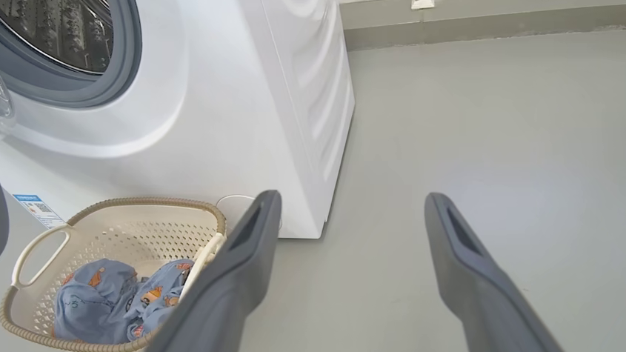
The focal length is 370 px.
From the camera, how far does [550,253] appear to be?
0.50 metres

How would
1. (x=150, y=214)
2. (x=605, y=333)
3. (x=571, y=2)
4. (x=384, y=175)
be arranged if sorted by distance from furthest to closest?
(x=571, y=2) > (x=384, y=175) > (x=150, y=214) > (x=605, y=333)

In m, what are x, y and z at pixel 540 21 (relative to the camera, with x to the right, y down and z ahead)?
(0.620, -0.417, 0.918)

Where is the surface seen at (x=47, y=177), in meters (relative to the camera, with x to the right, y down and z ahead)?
(-0.430, 0.002, 0.627)

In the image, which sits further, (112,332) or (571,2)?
(571,2)

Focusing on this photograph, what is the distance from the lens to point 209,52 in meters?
0.39

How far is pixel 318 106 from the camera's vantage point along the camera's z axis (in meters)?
0.58

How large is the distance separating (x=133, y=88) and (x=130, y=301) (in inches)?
11.39

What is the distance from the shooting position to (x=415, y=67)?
965 millimetres

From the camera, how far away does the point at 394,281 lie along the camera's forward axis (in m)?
0.53

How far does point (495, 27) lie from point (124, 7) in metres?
0.94

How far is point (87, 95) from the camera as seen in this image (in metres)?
0.50

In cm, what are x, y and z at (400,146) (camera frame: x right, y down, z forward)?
(18.0, -6.0, 74.1)

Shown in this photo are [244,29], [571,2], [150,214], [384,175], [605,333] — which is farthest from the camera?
[571,2]

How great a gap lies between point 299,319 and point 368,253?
138 millimetres

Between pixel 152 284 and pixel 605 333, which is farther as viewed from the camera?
pixel 152 284

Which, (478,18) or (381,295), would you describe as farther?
(478,18)

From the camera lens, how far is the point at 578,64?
2.652ft

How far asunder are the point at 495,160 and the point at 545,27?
55.6cm

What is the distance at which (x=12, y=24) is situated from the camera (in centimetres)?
53.7

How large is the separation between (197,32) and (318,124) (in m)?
0.25

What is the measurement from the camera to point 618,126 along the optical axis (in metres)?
0.64

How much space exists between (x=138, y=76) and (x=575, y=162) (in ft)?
2.27
